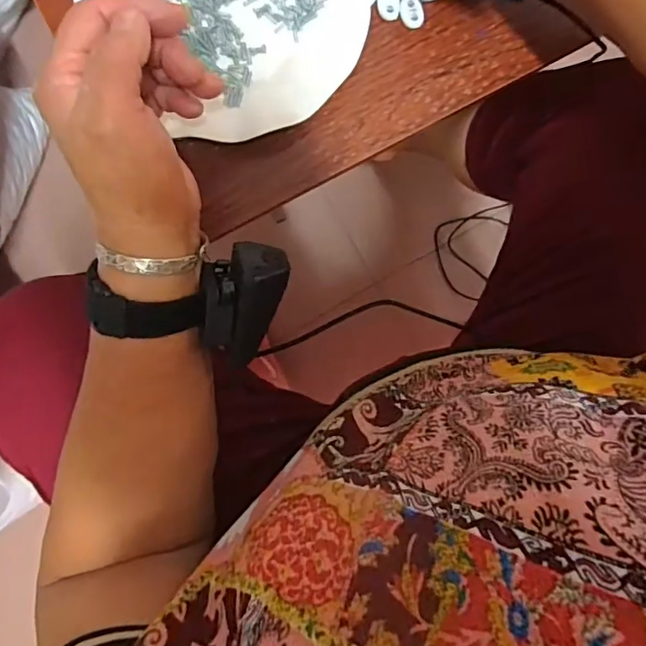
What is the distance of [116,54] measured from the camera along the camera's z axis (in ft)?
0.66

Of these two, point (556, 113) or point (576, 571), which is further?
point (556, 113)

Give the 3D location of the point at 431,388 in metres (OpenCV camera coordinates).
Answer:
(0.066, 0.037, 0.331)

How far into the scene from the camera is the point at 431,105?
0.34m

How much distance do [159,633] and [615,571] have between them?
0.19 m

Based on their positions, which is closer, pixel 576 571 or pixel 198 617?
pixel 576 571

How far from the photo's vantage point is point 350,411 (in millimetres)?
322

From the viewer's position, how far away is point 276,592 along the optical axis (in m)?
0.23

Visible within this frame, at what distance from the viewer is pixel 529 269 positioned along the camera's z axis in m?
0.43

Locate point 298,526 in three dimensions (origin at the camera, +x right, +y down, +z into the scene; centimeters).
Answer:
(-1.1, 8.9, 25.5)

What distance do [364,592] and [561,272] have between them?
0.30 m

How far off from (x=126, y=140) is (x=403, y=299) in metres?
0.73

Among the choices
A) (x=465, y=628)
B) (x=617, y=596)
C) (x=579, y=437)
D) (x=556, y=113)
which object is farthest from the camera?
(x=556, y=113)

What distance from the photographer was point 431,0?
32.8 cm

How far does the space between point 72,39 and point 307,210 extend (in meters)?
0.67

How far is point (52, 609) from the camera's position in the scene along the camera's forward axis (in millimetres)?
305

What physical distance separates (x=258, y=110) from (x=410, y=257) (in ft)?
1.99

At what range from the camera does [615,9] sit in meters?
0.26

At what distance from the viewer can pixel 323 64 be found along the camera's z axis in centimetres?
31.4

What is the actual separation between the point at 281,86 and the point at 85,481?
0.26m

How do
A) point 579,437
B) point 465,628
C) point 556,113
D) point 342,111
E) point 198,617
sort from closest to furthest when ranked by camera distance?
point 465,628 → point 579,437 → point 198,617 → point 342,111 → point 556,113

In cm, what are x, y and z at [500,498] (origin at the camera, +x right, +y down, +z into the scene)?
(7.2, 6.8, 22.7)

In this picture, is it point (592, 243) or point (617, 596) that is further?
point (592, 243)
